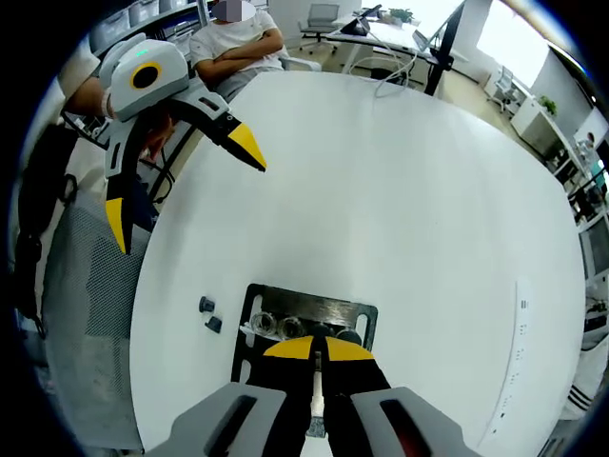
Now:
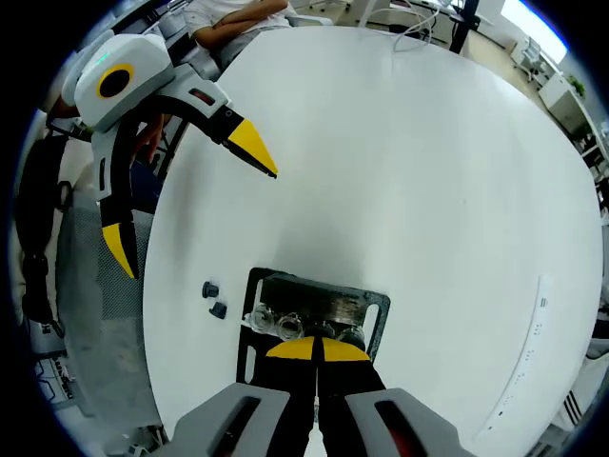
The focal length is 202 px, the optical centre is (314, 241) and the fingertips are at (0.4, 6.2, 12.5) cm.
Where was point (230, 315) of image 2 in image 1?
[226, 330]
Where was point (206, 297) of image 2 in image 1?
[203, 311]
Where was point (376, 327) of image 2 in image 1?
[366, 335]
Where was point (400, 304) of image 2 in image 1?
[386, 313]
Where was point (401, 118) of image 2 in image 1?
[379, 152]
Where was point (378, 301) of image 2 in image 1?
[366, 311]
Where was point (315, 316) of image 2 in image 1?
[312, 320]
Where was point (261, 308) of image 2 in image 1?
[262, 313]
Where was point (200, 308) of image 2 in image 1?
[195, 322]
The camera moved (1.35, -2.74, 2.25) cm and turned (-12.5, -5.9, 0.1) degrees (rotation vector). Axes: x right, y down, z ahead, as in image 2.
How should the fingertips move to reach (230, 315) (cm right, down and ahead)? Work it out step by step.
Match in image 1: (226, 330)
Lens distortion: too large to triangulate
Depth by eye ≈ 19.3 cm
Right of the camera ≈ -8.9 cm
Down from the camera ≈ 8.0 cm
Offset = (right, down, depth) - fingertips = (-8.9, 8.0, 19.3) - (0.4, 6.2, 12.5) = (-9.3, 1.8, 6.8) cm
Between the fingers? no
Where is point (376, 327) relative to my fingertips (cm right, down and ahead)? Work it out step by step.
Match in image 1: (366, 335)
Lens distortion: small
Without the rotation = (366, 335) rotated by (12.5, 5.9, -0.1) degrees = (384, 288)
Shift in y = 288 - 327 = -39 px
Pixels from centre = 288 - 241 = 47 px
Depth = (focal length × move down - pixels from centre × move ahead) / shift = (202 × (-2.74) - 47 × 2.25) / (-39) = (-553.48 - 105.75) / (-39) = -659.23 / (-39) = 16.9 cm
Right of the camera ≈ 5.7 cm
Down from the camera ≈ 8.0 cm
Offset = (right, down, depth) - fingertips = (5.7, 8.0, 16.9) - (0.4, 6.2, 12.5) = (5.3, 1.8, 4.4) cm
Between the fingers? no
